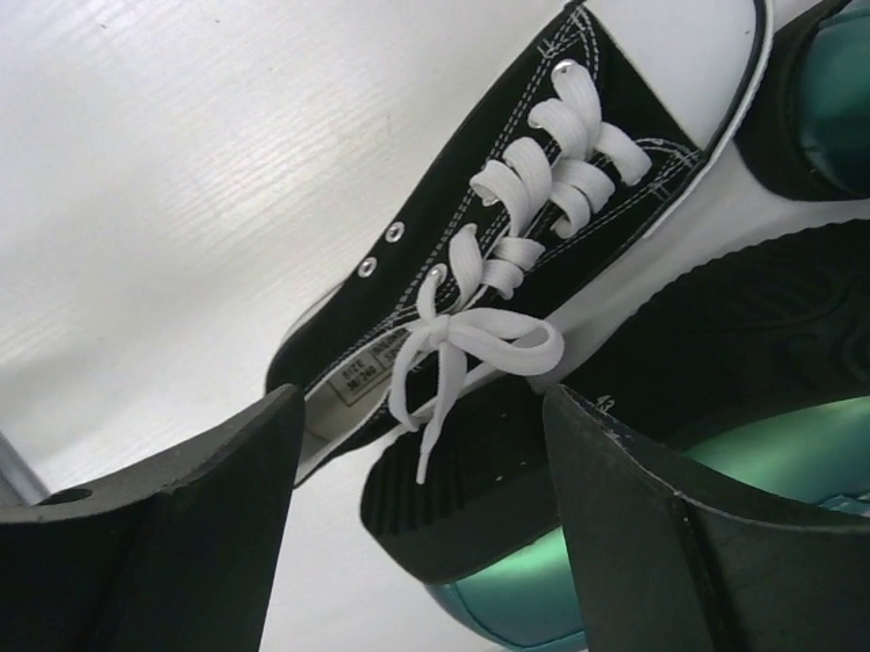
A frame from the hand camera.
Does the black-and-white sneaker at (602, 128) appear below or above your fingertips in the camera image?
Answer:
above
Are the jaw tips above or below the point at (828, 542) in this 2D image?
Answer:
above
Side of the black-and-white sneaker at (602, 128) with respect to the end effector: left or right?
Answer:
right
